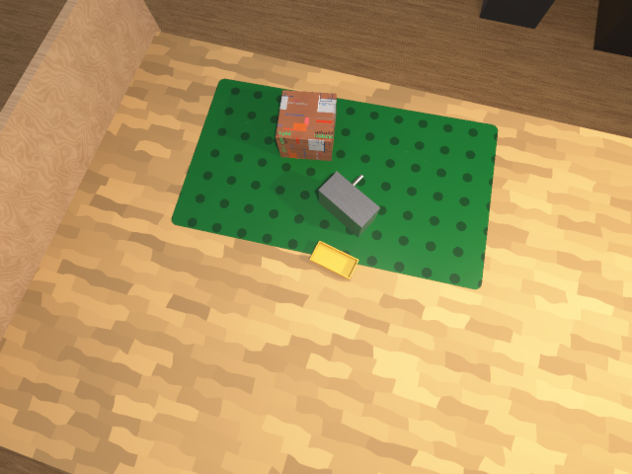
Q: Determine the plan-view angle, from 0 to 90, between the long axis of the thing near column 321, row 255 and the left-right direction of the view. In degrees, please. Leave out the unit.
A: 27
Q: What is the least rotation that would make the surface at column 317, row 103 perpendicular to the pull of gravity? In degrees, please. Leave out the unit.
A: 0
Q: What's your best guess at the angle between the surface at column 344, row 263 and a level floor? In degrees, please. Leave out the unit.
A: 1
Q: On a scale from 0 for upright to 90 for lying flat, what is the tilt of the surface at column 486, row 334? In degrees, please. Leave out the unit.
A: 90
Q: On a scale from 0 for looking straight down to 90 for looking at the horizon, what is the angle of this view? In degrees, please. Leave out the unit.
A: 14
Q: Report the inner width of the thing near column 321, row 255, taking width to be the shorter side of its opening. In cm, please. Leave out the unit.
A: 4
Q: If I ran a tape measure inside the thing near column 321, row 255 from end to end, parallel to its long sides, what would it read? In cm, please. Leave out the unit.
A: 8
